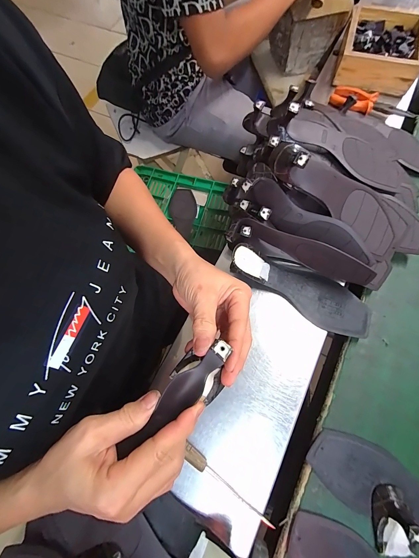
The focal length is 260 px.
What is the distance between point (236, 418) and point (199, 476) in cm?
8.3

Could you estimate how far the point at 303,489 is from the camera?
33.9 centimetres

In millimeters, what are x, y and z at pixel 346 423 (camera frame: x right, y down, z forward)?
(187, 198, 364)

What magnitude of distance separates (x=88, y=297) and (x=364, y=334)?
1.243 ft

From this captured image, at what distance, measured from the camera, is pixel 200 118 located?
702mm

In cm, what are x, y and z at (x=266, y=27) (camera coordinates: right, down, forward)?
(12.4, -55.3, 58.8)

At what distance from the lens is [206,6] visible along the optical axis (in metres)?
0.50

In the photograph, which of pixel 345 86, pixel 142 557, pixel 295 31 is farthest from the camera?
pixel 295 31

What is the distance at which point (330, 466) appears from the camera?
0.34m

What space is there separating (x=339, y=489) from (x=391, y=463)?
3.02 inches

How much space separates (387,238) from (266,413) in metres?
0.32

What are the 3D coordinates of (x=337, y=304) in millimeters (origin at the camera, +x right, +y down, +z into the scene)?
(194, 39, 404)

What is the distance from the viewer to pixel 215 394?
9.52 inches

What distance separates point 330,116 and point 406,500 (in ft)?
1.95

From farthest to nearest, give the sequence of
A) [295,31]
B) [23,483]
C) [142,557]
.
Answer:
[295,31] > [142,557] > [23,483]

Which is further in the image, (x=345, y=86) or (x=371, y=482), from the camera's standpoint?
(x=345, y=86)

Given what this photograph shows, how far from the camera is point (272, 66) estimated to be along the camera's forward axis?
2.617 feet

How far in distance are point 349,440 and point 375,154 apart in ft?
1.43

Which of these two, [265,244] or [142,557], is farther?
[265,244]

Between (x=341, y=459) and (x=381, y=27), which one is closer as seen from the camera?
(x=341, y=459)

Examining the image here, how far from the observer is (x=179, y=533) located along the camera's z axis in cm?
30.2

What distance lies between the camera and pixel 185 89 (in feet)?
2.27

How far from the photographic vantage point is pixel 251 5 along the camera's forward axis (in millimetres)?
547
